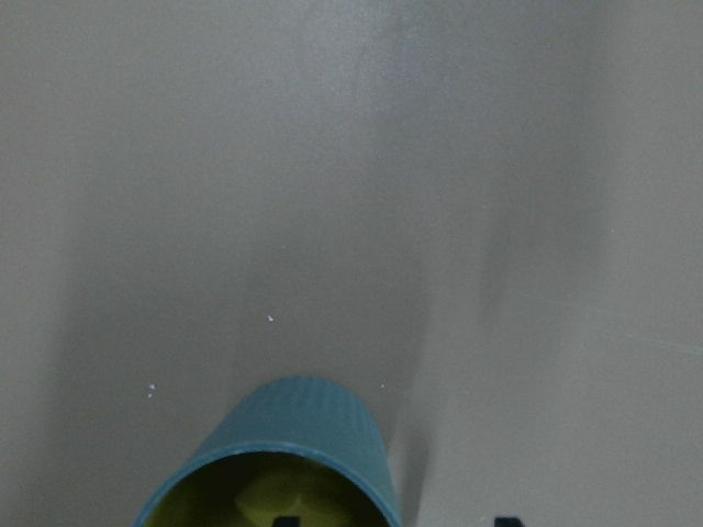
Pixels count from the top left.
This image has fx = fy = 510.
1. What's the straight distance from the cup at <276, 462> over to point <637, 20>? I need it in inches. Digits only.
10.4
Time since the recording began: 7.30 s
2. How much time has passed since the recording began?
7.30 s
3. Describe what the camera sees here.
A blue cup with a ribbed outside and a yellowish inside is at the bottom of the view, partly cut off by the edge. Around it is a plain grey surface with soft shadows and a few tiny white specks. Two small dark tips poke in at the bottom edge.
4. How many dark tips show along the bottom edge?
Two
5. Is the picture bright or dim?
Fairly dim
